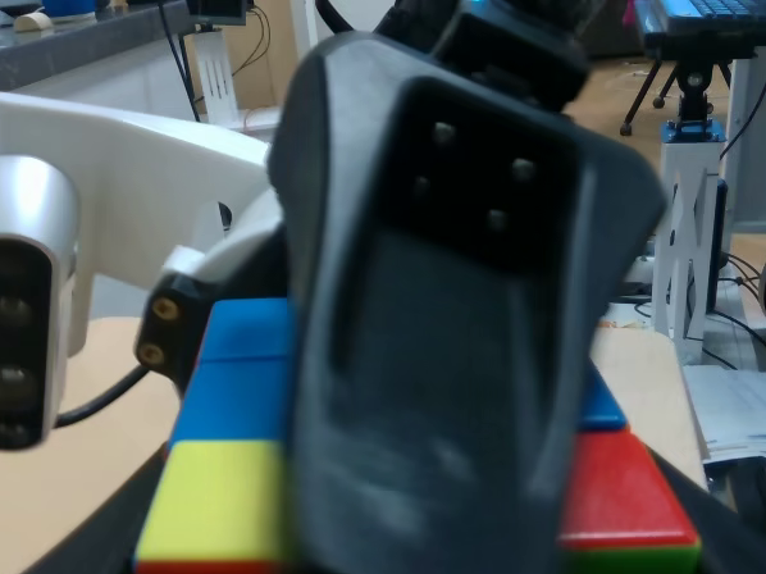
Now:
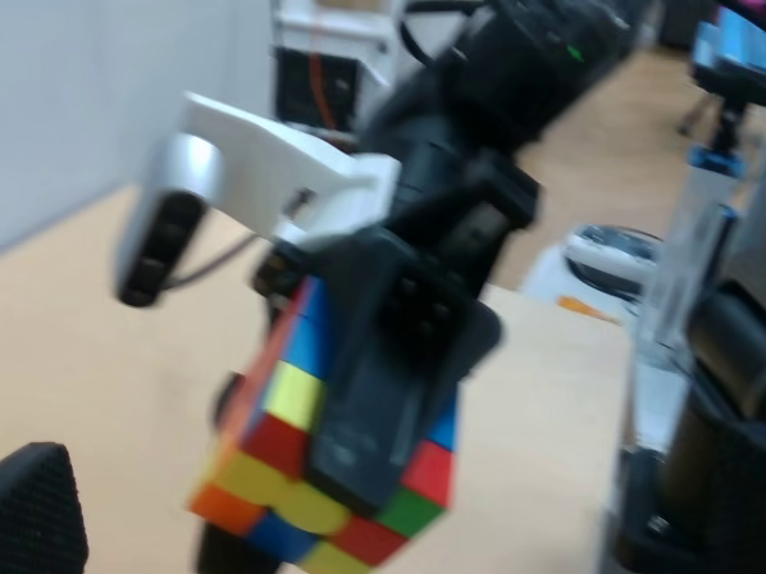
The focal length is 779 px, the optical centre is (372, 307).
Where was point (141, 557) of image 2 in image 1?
out of view
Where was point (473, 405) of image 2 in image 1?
hidden
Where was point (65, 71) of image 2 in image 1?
out of view
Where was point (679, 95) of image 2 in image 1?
[612, 100]
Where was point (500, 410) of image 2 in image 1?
hidden
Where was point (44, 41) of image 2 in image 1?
out of view
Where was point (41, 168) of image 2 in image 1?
out of view
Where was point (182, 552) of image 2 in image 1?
out of view
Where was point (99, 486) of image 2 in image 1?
out of view
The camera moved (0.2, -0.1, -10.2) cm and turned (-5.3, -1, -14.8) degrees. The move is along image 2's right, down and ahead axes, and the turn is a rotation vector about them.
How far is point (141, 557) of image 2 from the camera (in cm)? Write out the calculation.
In image 1: out of view, so can't triangulate
Estimated depth: about 47.6 cm
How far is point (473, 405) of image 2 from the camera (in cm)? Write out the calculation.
In image 1: hidden, so can't triangulate
Estimated depth: about 63.8 cm
